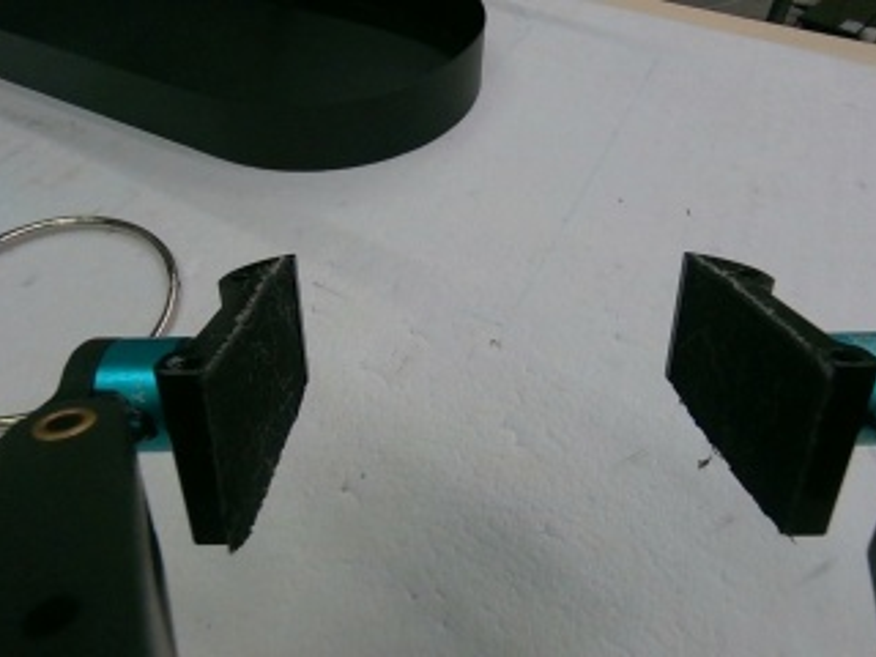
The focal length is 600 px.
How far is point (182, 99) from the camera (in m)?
0.231
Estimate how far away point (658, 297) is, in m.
0.198
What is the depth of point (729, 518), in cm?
15.0
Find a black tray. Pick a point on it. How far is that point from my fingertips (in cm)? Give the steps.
Where the fingertips would meet: at (487, 362), depth ~ 11.2 cm
Black tray: at (313, 83), depth ~ 28.4 cm
Ahead = object depth - fingertip depth = 28.4 - 11.2 = 17.2 cm
Right of the fingertips ~ -7.0 cm
Down from the fingertips ~ -12.4 cm
Distance = sqrt(ahead**2 + right**2 + down**2) = sqrt(17.2**2 + (-7.0)**2 + (-12.4)**2) = 22.3 cm
